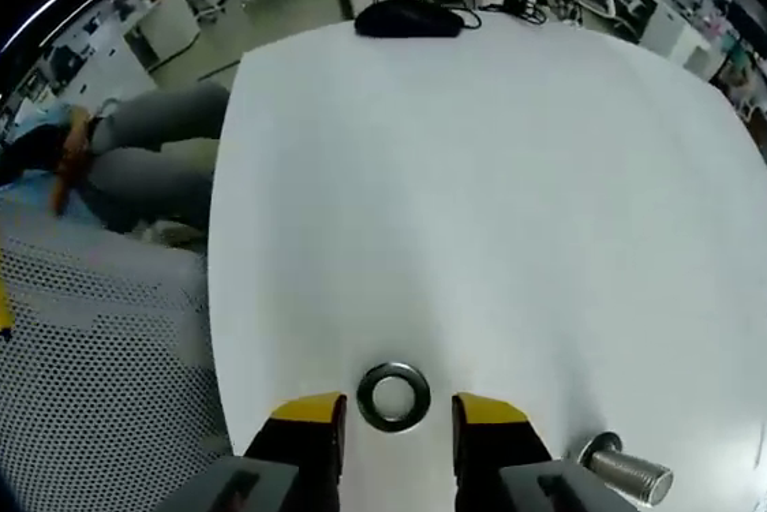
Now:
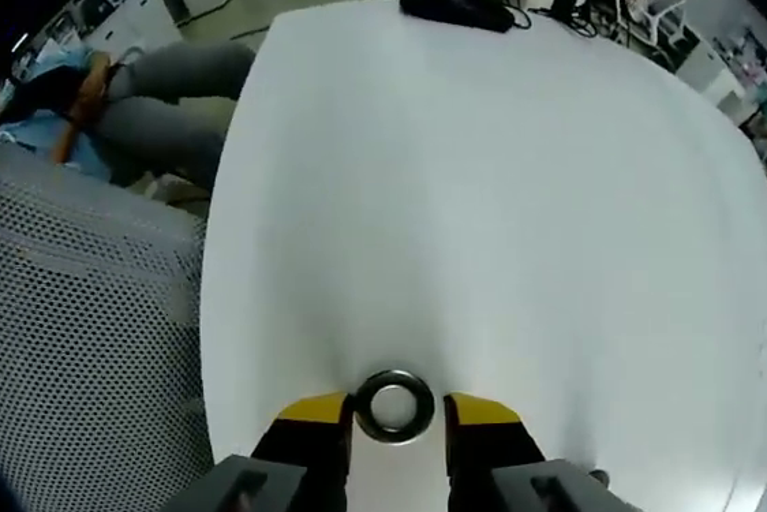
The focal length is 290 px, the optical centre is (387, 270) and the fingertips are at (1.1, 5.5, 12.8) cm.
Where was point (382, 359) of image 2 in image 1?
[379, 355]
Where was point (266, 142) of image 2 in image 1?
[253, 176]
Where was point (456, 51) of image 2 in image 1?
[416, 63]
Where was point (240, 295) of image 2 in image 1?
[248, 318]
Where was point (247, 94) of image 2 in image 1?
[228, 133]
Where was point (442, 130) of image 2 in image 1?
[412, 142]
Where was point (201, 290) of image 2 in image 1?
[209, 317]
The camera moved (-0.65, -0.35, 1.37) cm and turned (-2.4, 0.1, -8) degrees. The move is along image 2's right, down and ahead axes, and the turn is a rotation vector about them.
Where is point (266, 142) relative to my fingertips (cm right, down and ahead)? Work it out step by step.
In image 1: (253, 176)
Lens distortion: too large to triangulate
Estimated depth ≈ 16.0 cm
Right of the camera ≈ -7.7 cm
Down from the camera ≈ -8.1 cm
From the fingertips = (right, down, depth) - fingertips = (-7.7, -8.1, 16.0) - (1.1, 5.5, 12.8) = (-8.8, -13.6, 3.2) cm
Between the fingers? no
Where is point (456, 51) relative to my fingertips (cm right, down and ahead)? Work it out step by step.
In image 1: (416, 63)
Lens distortion: too large to triangulate
Estimated depth ≈ 18.2 cm
Right of the camera ≈ 5.6 cm
Down from the camera ≈ -17.9 cm
From the fingertips = (right, down, depth) - fingertips = (5.6, -17.9, 18.2) - (1.1, 5.5, 12.8) = (4.5, -23.4, 5.4) cm
Between the fingers? no
